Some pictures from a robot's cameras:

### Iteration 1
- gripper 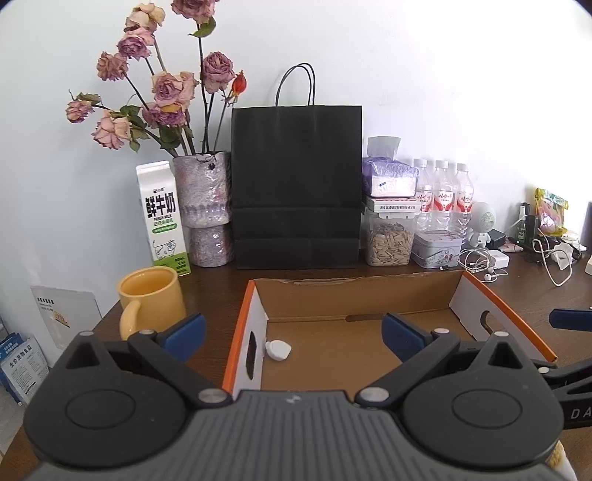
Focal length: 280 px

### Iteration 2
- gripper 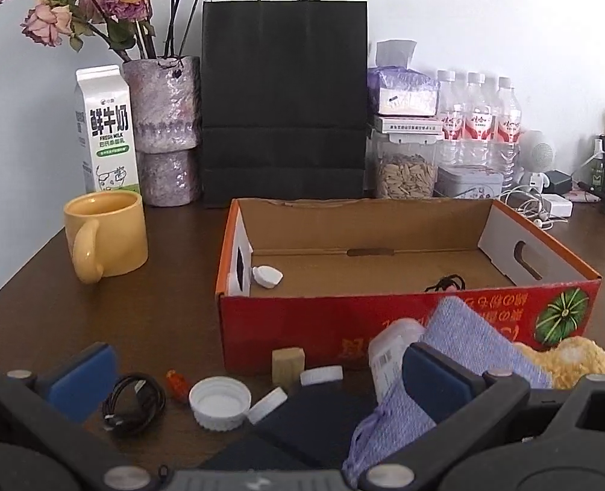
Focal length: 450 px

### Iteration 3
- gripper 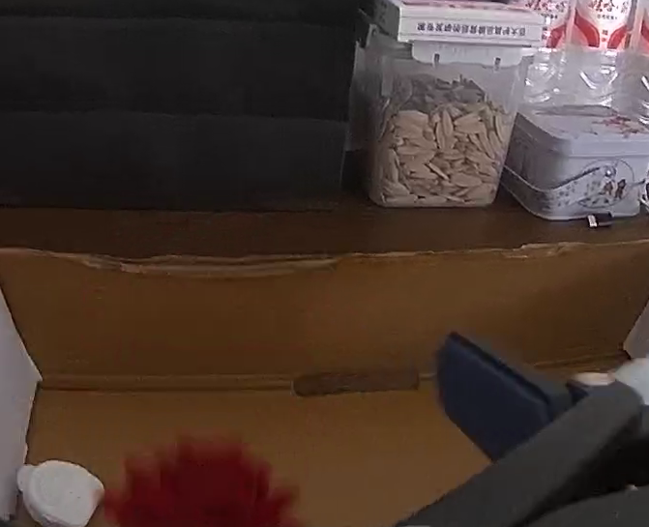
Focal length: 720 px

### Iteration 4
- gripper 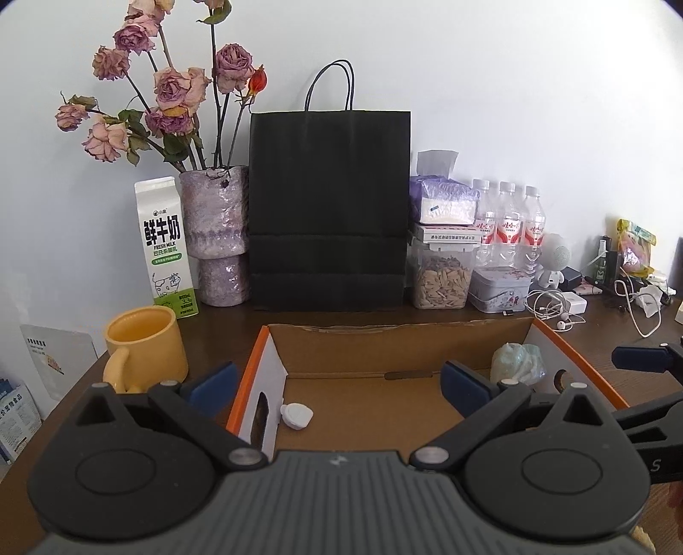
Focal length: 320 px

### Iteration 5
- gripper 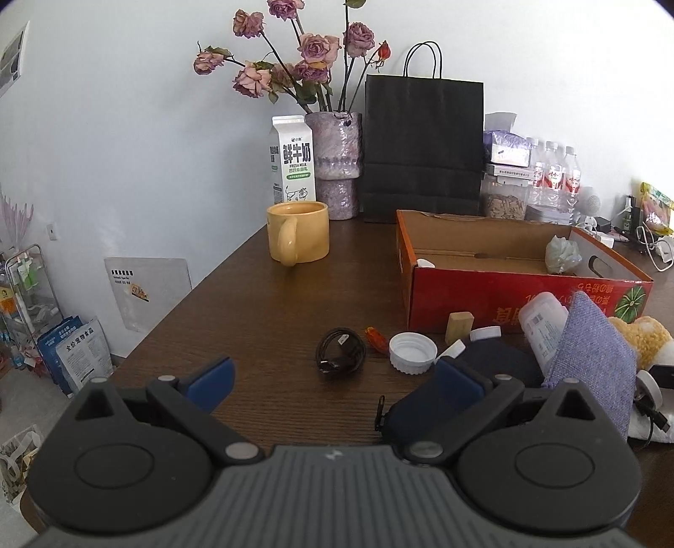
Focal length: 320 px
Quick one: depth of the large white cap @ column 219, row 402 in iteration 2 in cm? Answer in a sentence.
Its depth is about 28.2 cm.
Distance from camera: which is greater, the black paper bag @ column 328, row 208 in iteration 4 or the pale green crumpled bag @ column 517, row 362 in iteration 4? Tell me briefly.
the black paper bag
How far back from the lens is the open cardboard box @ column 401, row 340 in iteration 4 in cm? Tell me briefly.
Roughly 34.5 cm.
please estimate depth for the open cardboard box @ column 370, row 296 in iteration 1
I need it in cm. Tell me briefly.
Looks like 38.2 cm.
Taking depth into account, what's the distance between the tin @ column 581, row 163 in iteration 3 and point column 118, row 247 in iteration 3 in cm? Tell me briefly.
Straight line: 32.0 cm.
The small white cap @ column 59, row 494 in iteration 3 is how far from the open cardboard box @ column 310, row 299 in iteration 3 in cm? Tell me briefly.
Somewhere around 12.9 cm.
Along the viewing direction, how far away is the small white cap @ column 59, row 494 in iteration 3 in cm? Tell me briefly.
23.8 cm from the camera.
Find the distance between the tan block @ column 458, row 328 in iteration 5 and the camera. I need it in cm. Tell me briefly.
Around 26.9 cm.
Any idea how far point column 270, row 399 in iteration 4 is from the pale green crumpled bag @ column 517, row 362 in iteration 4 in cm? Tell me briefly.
Just about 25.4 cm.
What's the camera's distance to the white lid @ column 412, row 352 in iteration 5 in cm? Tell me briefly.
About 24.9 cm.
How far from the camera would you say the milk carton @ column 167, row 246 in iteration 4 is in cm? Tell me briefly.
44.4 cm, roughly.
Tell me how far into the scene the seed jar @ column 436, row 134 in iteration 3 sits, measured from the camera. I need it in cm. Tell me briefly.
About 47.5 cm from the camera.
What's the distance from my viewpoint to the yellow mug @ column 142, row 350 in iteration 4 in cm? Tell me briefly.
Around 28.4 cm.
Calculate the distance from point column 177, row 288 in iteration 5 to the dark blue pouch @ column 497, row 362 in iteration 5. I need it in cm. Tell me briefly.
roughly 100.0 cm
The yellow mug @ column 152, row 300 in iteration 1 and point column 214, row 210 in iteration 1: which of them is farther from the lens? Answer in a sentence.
Point column 214, row 210 in iteration 1 is the farther one.
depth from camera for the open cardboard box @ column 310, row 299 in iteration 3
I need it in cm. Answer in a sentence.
That's 30.4 cm.
